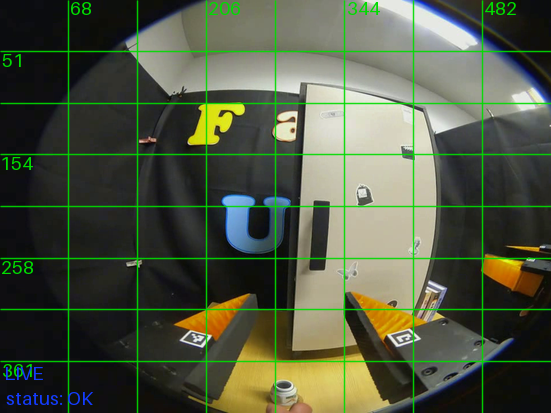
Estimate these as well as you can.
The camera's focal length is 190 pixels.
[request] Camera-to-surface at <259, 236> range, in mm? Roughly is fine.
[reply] 749
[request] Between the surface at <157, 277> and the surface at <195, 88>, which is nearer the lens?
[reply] surface at <157, 277>
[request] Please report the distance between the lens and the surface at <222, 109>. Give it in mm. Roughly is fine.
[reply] 758
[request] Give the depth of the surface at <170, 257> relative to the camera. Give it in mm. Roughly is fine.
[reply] 738
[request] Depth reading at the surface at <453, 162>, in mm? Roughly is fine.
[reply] 550
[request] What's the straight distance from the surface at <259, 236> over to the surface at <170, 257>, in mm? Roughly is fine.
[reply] 454
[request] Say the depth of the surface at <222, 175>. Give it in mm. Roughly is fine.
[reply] 754
